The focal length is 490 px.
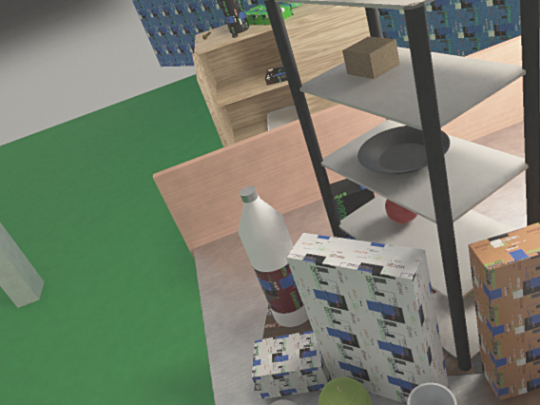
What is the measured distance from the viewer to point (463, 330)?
76.5cm

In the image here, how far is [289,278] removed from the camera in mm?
944

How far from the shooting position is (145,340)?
6.962 feet

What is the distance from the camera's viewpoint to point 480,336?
2.461ft

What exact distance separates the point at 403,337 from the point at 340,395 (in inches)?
5.83

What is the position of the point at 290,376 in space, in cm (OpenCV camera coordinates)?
(3.5, 29.8, 85.5)

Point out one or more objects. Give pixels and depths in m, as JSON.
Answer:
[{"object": "plate", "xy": [396, 150], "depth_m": 0.844}, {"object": "box", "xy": [288, 365], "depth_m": 0.857}]

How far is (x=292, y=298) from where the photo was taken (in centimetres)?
96.8

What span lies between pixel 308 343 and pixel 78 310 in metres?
1.862

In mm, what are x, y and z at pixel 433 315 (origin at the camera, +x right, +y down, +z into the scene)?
(235, 161, 711)

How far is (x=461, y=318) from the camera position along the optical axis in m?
0.751

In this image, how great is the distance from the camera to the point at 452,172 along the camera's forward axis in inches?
29.72

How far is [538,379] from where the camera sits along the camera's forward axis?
0.747 m

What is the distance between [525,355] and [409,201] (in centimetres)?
27.4
